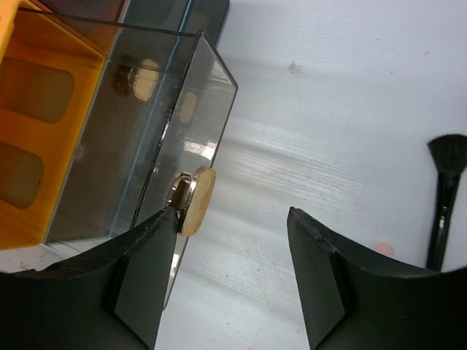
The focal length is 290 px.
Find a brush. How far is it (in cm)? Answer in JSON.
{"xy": [448, 149], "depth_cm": 28.2}
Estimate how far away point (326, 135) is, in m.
0.33
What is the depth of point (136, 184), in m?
0.32
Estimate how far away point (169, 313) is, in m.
0.36
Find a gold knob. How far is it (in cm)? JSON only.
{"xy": [190, 192], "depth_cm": 15.3}
